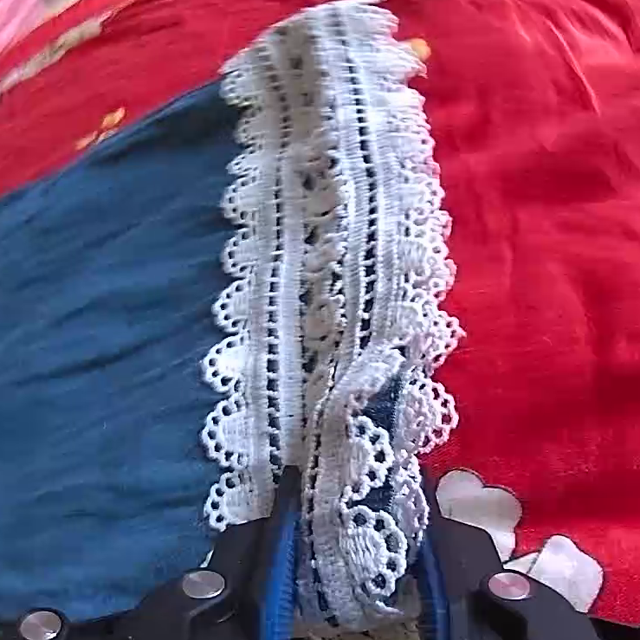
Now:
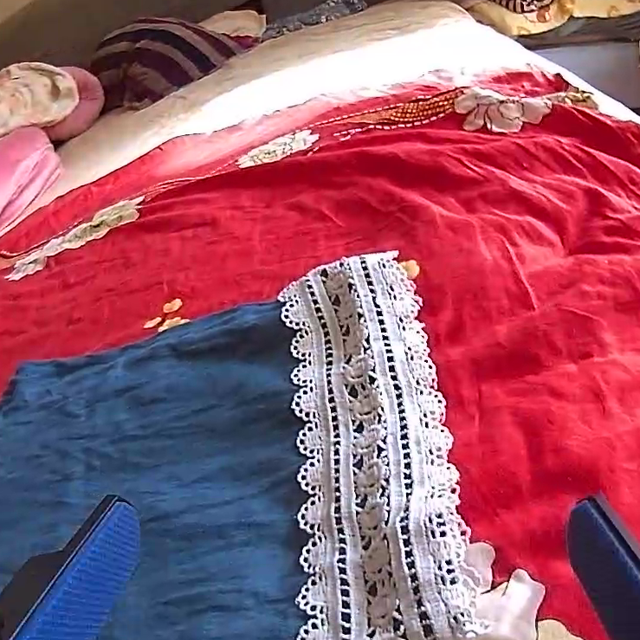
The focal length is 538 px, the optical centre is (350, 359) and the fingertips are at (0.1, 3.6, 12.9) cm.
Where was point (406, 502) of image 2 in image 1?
[359, 359]
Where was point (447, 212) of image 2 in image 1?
out of view
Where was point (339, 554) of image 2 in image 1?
[269, 444]
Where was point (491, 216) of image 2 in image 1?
out of view
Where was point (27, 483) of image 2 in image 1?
out of view
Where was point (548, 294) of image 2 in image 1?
[614, 95]
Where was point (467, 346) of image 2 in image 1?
[495, 152]
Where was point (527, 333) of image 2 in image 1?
[587, 140]
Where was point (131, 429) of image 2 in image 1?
[30, 270]
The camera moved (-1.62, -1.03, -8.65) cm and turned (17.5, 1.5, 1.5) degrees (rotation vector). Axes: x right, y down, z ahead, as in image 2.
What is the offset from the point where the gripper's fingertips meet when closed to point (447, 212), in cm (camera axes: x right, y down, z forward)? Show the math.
In image 1: out of view, so can't triangulate
Estimated depth ≈ 33.5 cm
Right of the camera ≈ 6.3 cm
Down from the camera ≈ -9.5 cm
Offset = (right, down, depth) − fingertips = (6.3, -9.5, 33.5) − (0.1, 3.6, 12.9) = (6.2, -13.1, 20.6) cm
Between the fingers? no
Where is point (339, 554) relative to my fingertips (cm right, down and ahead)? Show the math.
In image 1: (269, 444)
Lens distortion: small
Without the rotation = (269, 444) rotated by (-17.5, -1.5, -1.5) degrees = (250, 630)
Parallax in x = 250 − 339 = -89 px
Pixels from centre = 250 − 350 = -100 px
Depth = (focal length × move right − pixels from centre × move ahead) / parallax = (538 × (-1.62) − (-100) × (-8.65)) / (-89) = (-871.56 − 865) / (-89) = -1736.56 / (-89) = 19.5 cm
Right of the camera ≈ -0.4 cm
Down from the camera ≈ 7.4 cm
Offset = (right, down, depth) − fingertips = (-0.4, 7.4, 19.5) − (0.1, 3.6, 12.9) = (-0.5, 3.8, 6.6) cm
Between the fingers? no
